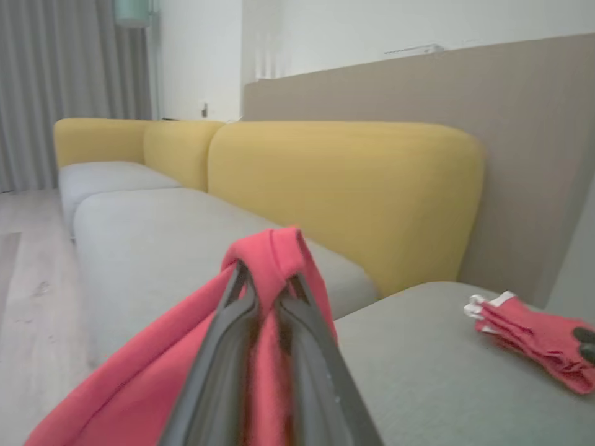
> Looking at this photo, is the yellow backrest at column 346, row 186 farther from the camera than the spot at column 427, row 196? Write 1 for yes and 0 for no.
1
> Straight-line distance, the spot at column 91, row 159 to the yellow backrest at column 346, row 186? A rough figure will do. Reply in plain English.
The estimated distance from the yellow backrest at column 346, row 186 to the spot at column 91, row 159 is 2.2 m.
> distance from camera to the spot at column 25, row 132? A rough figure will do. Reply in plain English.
In this image, the depth of the spot at column 25, row 132 is roughly 2.4 m.
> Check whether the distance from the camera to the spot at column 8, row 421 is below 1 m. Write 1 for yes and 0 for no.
1
